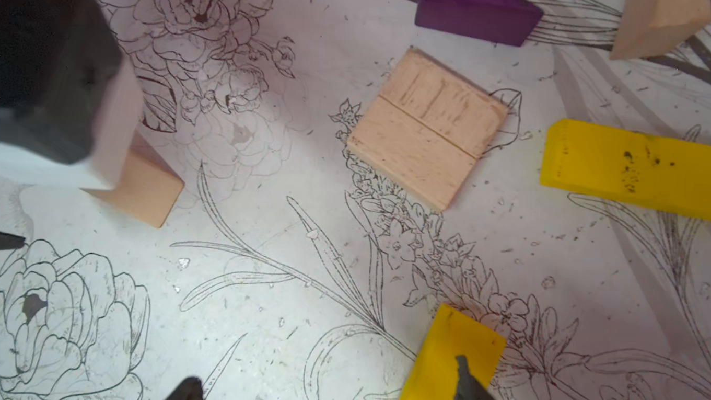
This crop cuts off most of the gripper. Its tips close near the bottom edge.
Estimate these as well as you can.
Does reaching the yellow bar at pixel [675, 175] mean moving the hand left or right?
=> Right
Does reaching the wooden square at pixel [424, 132] mean moving the hand left or right?
=> Right
Does reaching the pale wooden block at pixel [667, 3] mean moving the hand left or right?
=> Right
